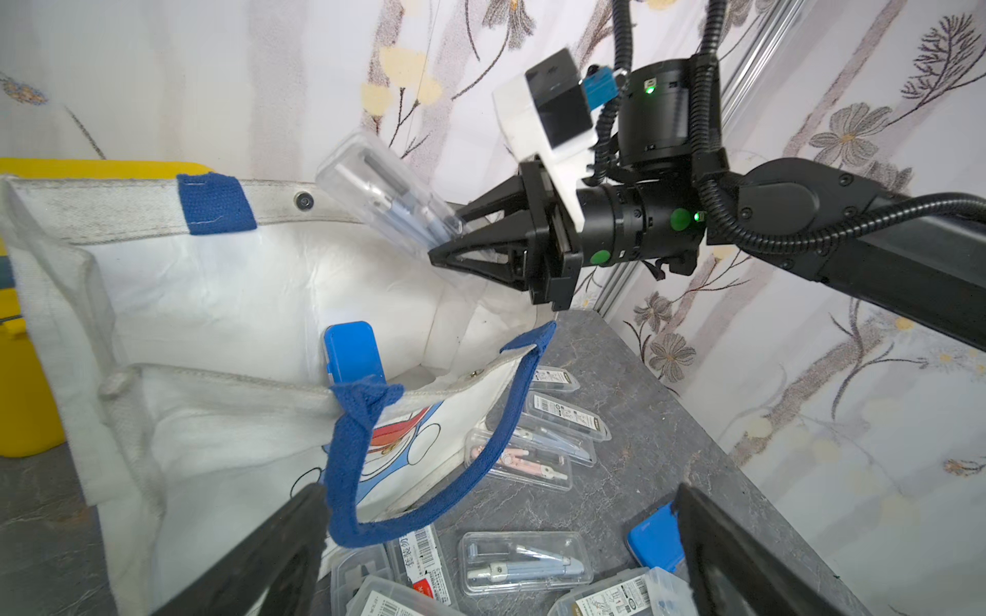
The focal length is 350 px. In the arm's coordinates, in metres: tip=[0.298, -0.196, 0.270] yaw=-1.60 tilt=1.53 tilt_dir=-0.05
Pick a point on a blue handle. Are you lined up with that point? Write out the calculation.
Blue handle: pixel (353, 453)
Going straight down, the gripper lands: below the image
Error right in the image ≈ -0.045 m
Error up in the image ≈ 0.049 m
Image right, in the arm's axes = (cos(yaw), sin(yaw)) = (cos(-1.60), sin(-1.60)) = (-0.029, -1.000)
Image up, in the arm's axes = (-sin(yaw), cos(yaw)) = (1.000, -0.029)
Move = error right × image right + error up × image up = -0.045 × (-0.029, -1.000) + 0.049 × (1.000, -0.029) = (0.050, 0.044) m
New position = tip + move = (0.298, -0.196) + (0.050, 0.044) = (0.348, -0.152) m
Distance to move = √(0.050² + 0.044²) = 0.067 m
Lined up (within 0.02 m)? 0.067 ≥ 0.02, so no
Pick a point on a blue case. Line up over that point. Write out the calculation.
Blue case: pixel (353, 352)
Going straight down, the gripper lands: below the image
Error right in the image ≈ -0.088 m
Error up in the image ≈ 0.219 m
Image right, in the arm's axes = (cos(yaw), sin(yaw)) = (cos(-1.60), sin(-1.60)) = (-0.029, -1.000)
Image up, in the arm's axes = (-sin(yaw), cos(yaw)) = (1.000, -0.029)
Move = error right × image right + error up × image up = -0.088 × (-0.029, -1.000) + 0.219 × (1.000, -0.029) = (0.222, 0.082) m
New position = tip + move = (0.298, -0.196) + (0.222, 0.082) = (0.520, -0.114) m
Distance to move = √(0.222² + 0.082²) = 0.237 m
Lined up before moving (within 0.02 m)? 0.237 ≥ 0.02, so no
